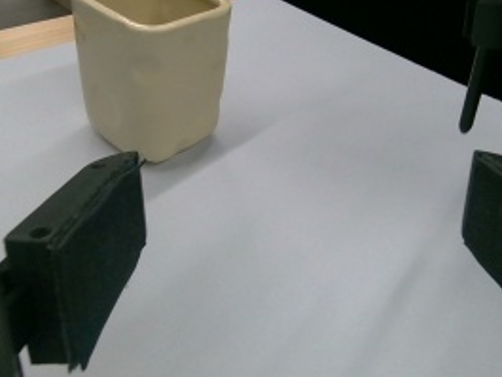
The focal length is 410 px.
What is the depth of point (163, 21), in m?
0.32
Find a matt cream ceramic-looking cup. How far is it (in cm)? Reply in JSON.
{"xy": [135, 114], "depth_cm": 26.1}
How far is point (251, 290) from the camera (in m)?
0.23
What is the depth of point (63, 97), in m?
0.34
